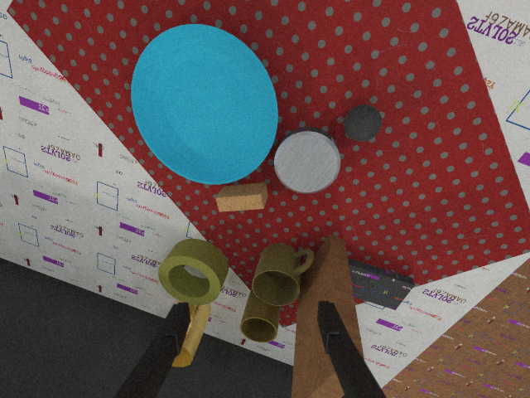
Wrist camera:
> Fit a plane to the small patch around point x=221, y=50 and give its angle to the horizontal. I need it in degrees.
29
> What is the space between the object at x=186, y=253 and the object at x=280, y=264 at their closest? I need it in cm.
6.3
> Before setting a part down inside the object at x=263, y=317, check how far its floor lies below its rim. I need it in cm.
8.2
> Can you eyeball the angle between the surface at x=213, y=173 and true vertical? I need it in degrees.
56
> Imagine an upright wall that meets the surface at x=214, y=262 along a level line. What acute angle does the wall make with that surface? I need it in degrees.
0
